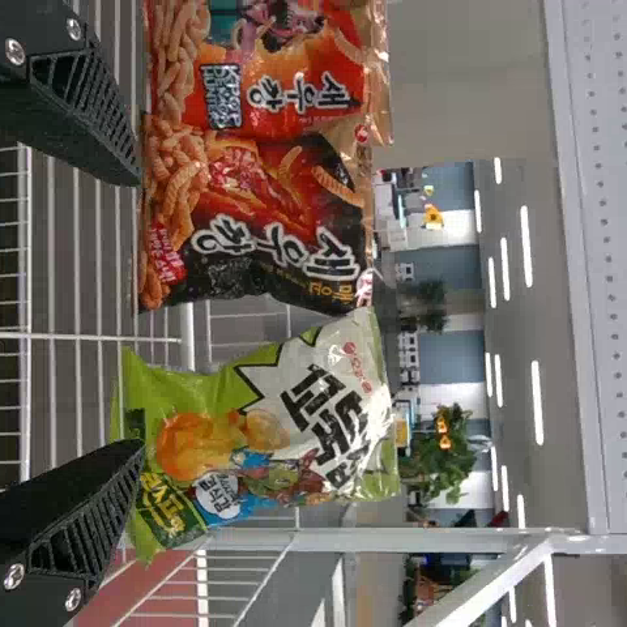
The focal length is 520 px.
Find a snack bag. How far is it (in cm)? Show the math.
Position in the image: (248, 68)
Edges: (149, 71), (385, 71)
Span in pixels = 385 − 149 = 236 px
True span ≈ 20.0 cm
Depth = focal length × true span / span in pixels = 520 × 20.0 / 236 = 44.1 cm
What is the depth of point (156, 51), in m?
0.431
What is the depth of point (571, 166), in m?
0.431
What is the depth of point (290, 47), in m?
0.426
